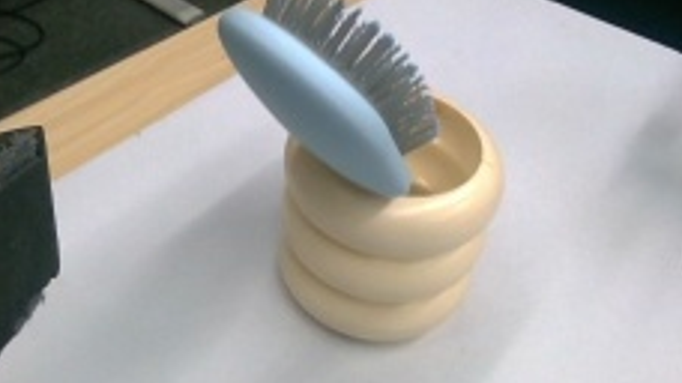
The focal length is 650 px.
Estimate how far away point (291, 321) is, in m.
0.334
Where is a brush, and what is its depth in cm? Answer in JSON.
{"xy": [333, 79], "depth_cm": 18.6}
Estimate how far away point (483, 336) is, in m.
0.337
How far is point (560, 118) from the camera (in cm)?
48.3
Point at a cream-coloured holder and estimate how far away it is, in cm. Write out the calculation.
Location: (378, 261)
Edge pixels: (285, 219), (489, 219)
Size in the image = 489 - 285 = 204 px
True size ≈ 9.3 cm
Distance = focal length × true size / size in the image = 650 × 9.3 / 204 = 29.6 cm
